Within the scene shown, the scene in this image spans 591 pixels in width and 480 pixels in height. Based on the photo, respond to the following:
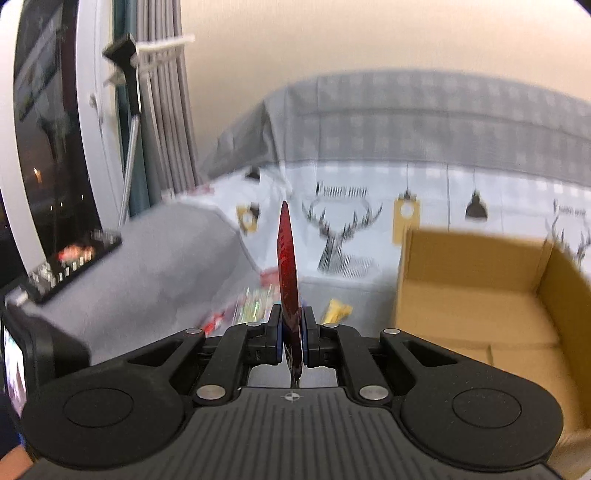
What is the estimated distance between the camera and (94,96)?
0.761 m

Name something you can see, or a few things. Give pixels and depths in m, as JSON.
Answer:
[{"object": "open brown cardboard box", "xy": [480, 295], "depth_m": 0.393}, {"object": "flat dark-red foil packet", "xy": [288, 258], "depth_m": 0.130}]

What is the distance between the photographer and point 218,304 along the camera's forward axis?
0.484 meters

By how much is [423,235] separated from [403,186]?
0.243 m

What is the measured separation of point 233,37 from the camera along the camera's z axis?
2.594ft

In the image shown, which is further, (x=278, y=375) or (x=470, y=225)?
(x=470, y=225)

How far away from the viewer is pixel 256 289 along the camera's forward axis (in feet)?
1.591

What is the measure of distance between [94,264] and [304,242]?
45.5cm

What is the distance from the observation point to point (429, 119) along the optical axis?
0.561 m

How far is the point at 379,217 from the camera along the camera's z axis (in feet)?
2.016

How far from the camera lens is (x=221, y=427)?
1.75 inches

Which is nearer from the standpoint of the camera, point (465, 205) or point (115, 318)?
point (115, 318)

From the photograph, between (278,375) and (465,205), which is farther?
(465,205)

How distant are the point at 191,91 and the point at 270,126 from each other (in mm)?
550

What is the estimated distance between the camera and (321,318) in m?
0.447

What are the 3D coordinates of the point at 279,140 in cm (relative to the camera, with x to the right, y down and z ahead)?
(-4.0, -28.7, 69.7)

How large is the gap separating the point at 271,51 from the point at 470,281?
91.7 cm

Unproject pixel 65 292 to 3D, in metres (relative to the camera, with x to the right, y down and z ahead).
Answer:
(-0.287, 0.055, 0.254)
